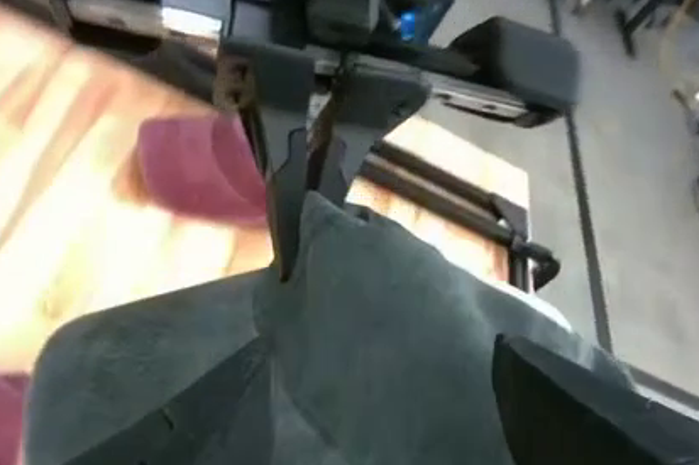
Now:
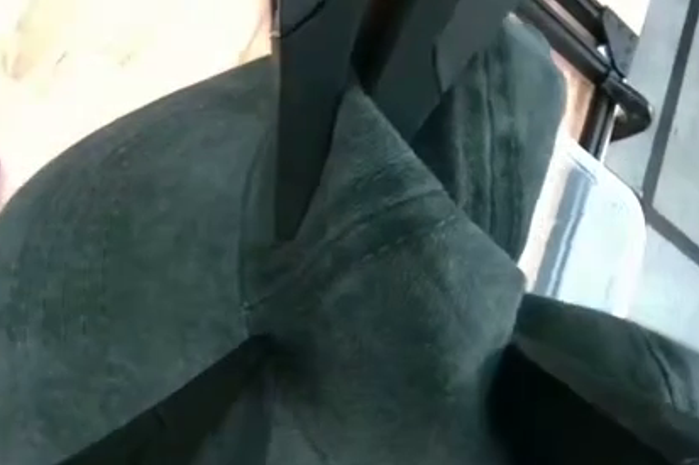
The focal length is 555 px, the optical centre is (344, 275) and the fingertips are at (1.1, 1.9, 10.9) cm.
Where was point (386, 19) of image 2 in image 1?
[319, 159]
